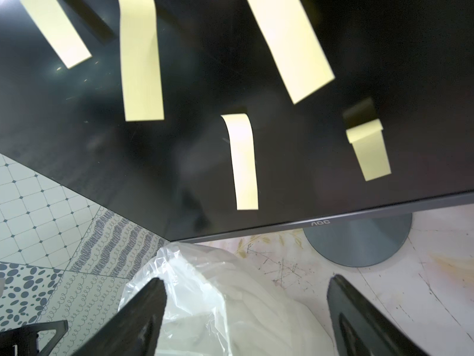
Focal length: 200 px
> How far do I need to slide sideways to line up with the yellow note at (46, 12)?
11.0 cm left
> Tell me whether the yellow note at (46, 12) is above or below the gripper axis in the wrist view, and how far.
11.3 cm up
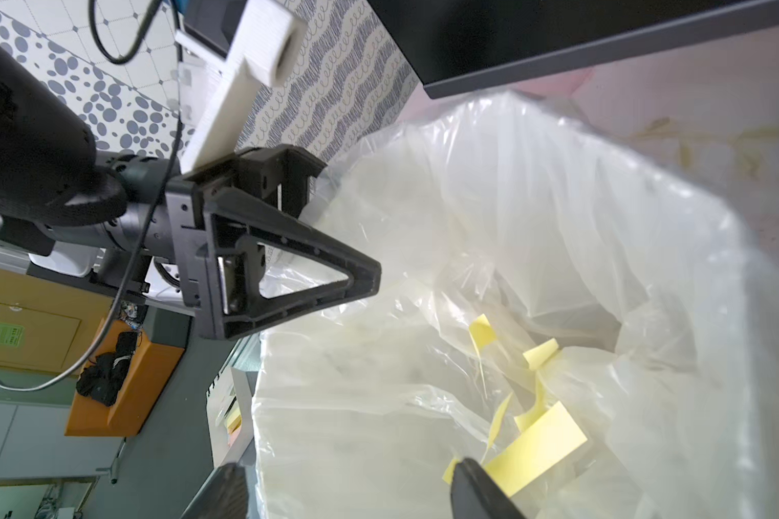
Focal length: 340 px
> How far do I need to slide sideways to line up with the yellow note at (553, 437)?
10.6 cm right
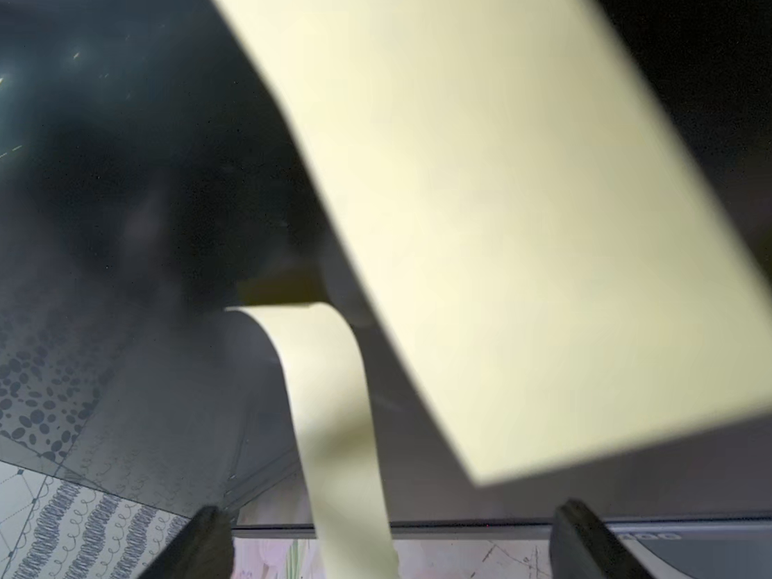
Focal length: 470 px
> How far do I need to slide sideways to line up with the yellow note at (311, 335)?
1.6 cm left
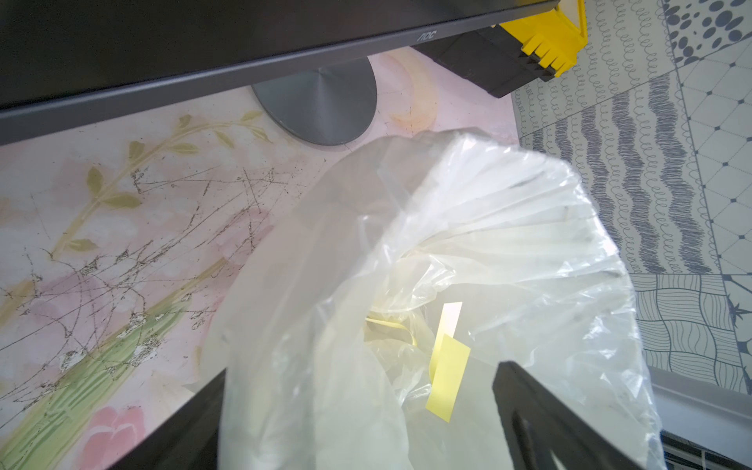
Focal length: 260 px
> How far do I need to slide sideways to line up with the yellow note at (452, 355)?
6.6 cm right
